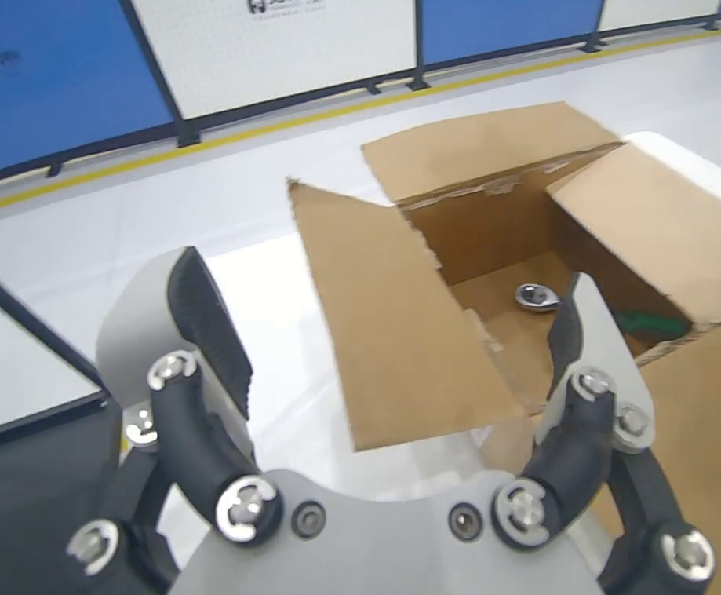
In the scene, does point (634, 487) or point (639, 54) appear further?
point (639, 54)

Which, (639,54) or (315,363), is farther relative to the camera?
(639,54)

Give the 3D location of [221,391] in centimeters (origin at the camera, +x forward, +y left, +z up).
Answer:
(9.1, 3.2, -2.2)

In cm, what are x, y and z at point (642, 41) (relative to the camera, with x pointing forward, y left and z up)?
(247.4, -218.1, 197.2)

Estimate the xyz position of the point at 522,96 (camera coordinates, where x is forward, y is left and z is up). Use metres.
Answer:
(2.088, -0.979, 1.219)

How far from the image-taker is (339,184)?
5.584ft

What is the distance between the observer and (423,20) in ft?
6.638

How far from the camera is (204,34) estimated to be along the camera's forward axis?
70.44 inches

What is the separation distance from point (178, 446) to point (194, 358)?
0.018 metres

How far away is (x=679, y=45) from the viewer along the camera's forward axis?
2.388 meters

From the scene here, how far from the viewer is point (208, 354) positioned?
0.317 feet

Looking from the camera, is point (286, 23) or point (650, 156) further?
point (286, 23)

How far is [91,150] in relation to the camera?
1989mm

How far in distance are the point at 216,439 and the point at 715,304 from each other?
0.387 m

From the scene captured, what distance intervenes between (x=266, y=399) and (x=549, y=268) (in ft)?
1.305

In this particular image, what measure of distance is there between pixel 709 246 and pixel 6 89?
8.456 feet

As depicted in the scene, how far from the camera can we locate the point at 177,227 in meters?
1.582

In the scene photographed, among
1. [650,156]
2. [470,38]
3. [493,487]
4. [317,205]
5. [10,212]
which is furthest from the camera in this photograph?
[470,38]

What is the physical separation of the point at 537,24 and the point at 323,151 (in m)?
1.739

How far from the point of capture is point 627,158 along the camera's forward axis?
0.398m

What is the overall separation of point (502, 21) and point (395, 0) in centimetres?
75.8

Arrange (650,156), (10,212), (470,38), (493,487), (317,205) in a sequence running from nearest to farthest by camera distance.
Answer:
1. (493,487)
2. (317,205)
3. (650,156)
4. (10,212)
5. (470,38)

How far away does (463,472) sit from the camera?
370 millimetres
